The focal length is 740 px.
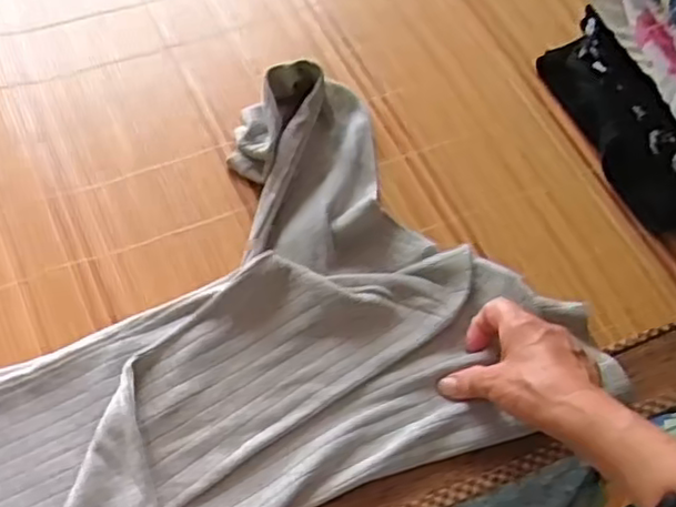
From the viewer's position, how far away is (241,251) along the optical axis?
0.623 metres

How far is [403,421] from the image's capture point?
553 millimetres

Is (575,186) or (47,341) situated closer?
(47,341)

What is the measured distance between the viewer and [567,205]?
679mm

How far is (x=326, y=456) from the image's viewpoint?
1.713ft

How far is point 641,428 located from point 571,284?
22.9 cm

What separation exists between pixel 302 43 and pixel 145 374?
1.257ft

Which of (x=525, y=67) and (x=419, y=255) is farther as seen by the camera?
(x=525, y=67)

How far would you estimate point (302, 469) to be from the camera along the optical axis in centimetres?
51.4

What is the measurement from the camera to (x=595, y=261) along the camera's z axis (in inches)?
25.63

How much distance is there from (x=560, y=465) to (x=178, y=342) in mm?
314

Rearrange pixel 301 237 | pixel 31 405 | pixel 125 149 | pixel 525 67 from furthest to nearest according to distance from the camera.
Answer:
pixel 525 67 > pixel 125 149 > pixel 301 237 > pixel 31 405

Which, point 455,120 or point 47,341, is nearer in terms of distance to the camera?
point 47,341

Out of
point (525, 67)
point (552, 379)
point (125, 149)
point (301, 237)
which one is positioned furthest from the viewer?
point (525, 67)

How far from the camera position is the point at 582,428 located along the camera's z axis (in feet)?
1.471

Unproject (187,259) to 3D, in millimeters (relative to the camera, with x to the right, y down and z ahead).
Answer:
(-127, 7, 619)

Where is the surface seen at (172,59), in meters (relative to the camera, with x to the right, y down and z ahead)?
(-0.162, -0.182, 0.747)

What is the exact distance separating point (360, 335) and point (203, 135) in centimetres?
24.8

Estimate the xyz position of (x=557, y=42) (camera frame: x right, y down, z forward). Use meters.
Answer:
(0.211, -0.197, 0.778)

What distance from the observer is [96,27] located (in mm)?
759

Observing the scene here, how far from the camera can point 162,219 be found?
0.642 m

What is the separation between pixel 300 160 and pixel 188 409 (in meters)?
0.251

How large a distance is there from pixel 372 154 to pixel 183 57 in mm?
215
